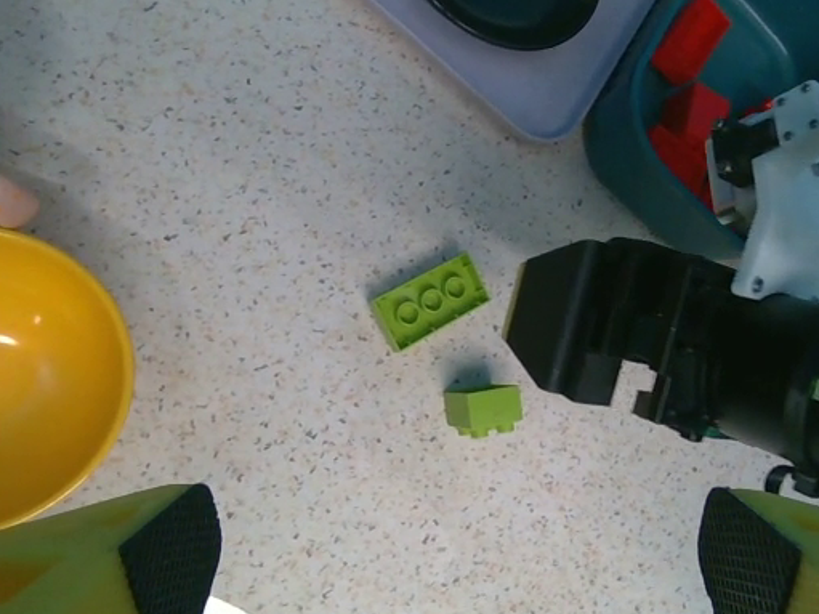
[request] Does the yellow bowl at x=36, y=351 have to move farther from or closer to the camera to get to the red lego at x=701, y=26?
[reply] Farther.
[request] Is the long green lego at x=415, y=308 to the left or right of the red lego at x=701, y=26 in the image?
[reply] Left.
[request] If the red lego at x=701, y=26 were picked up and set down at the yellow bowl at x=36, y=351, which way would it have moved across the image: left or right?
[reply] Left.
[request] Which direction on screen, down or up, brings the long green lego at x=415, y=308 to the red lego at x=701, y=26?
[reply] Up.
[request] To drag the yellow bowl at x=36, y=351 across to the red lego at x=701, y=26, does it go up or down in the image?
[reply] Up.
